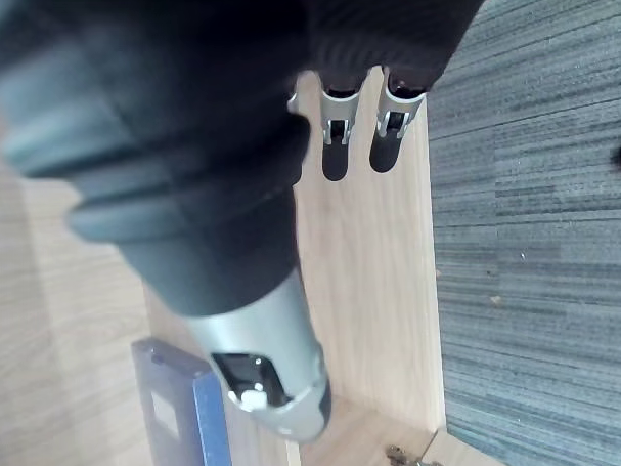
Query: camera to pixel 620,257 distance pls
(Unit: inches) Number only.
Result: 18.9
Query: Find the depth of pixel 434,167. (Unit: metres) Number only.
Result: 0.650
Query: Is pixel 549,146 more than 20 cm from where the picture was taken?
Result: yep
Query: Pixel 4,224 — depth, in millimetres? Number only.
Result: 404
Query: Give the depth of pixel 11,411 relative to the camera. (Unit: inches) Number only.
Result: 15.9
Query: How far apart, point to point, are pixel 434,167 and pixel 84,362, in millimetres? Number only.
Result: 721
